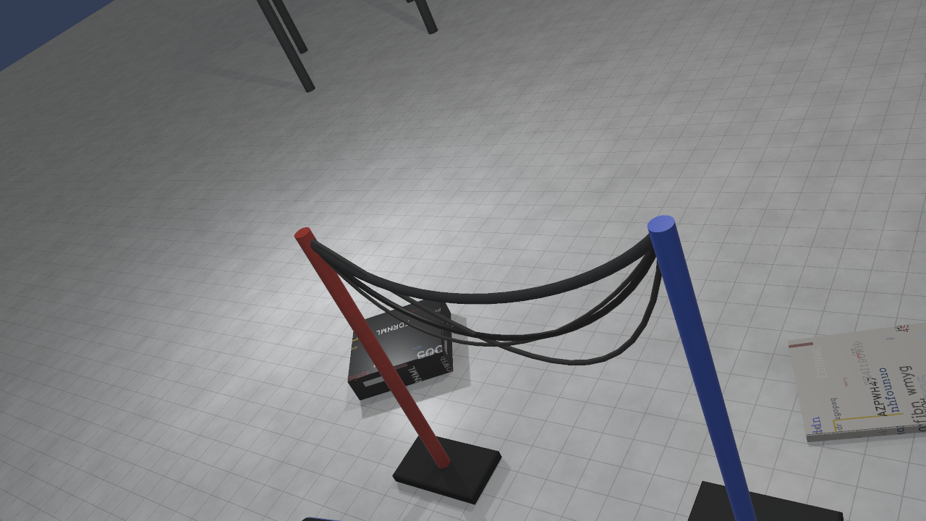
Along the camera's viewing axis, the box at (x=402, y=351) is 107 centimetres out.
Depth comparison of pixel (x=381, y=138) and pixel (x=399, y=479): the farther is pixel (x=381, y=138).
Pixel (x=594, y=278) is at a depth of 56 centimetres.
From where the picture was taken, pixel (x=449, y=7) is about 230 centimetres away.
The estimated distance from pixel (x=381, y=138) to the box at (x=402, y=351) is 80 centimetres.
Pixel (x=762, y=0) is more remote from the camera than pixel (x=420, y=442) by 62 centimetres.
